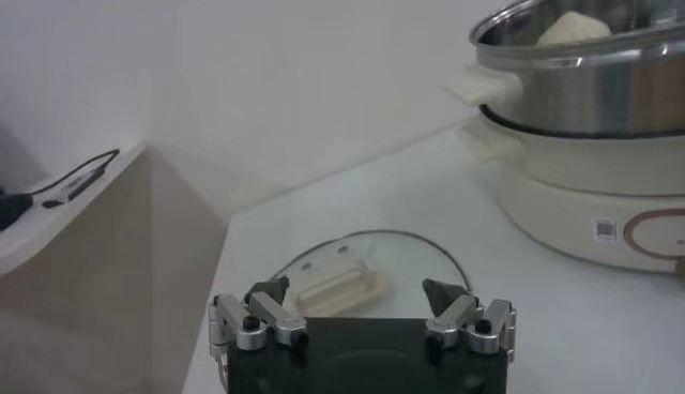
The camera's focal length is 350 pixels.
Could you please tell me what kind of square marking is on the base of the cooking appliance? A QR code
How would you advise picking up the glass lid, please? Gently, by its handle
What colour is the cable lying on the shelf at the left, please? Black
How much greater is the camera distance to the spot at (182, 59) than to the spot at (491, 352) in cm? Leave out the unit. 44.1
